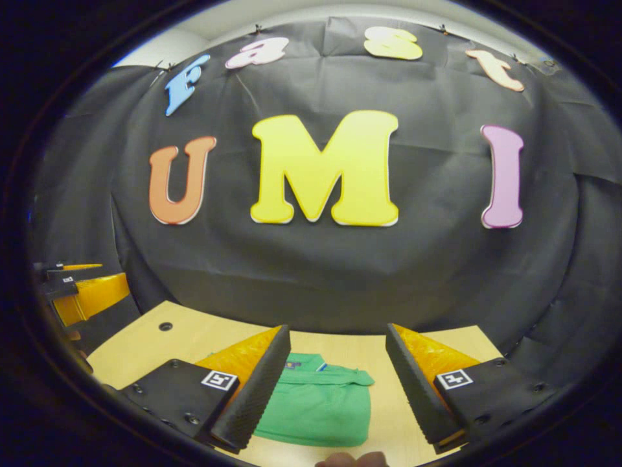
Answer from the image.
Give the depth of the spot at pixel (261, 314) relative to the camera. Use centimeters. about 56.8 cm
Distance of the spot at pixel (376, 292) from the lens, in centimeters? about 48.3 cm
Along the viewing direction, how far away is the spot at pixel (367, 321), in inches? about 20.2 in
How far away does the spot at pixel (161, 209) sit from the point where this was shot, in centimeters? about 55.4 cm
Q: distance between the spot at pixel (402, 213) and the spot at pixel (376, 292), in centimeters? about 22.8 cm
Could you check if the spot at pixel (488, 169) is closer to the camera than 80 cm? yes
